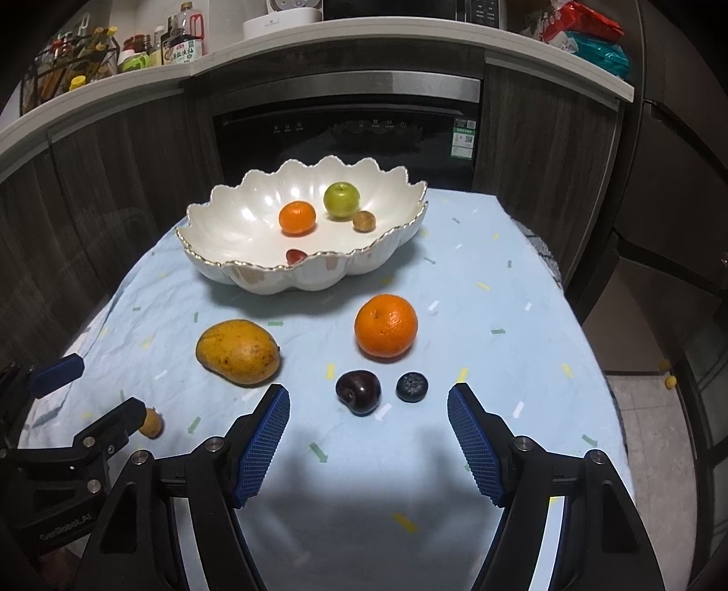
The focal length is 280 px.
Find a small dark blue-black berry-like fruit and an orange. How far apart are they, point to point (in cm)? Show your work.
Small dark blue-black berry-like fruit: at (413, 384), depth ≈ 17.9 cm
Orange: at (385, 325), depth ≈ 19.0 cm
Difference across the image ≈ 4.3 cm
Depth difference = 19.0 - 17.9 = 1.1 cm
Distance = √(difference across the image² + depth difference²) = √(4.3² + 1.1²) = 4.4 cm
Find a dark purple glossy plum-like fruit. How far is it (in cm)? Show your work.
Position in the image: (357, 388)
Edges: (344, 373), (376, 406)
Apparent size = √((376 - 344)² + (406 - 373)²) = 46 px
Physical size ≈ 2.9 cm
Distance from the camera = focal length × physical size / apparent size = 280 × 2.9 / 46 = 17.7 cm
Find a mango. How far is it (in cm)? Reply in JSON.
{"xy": [236, 349], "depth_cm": 17.6}
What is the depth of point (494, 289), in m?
0.26
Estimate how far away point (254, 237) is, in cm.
33.1
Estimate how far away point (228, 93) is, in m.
0.42
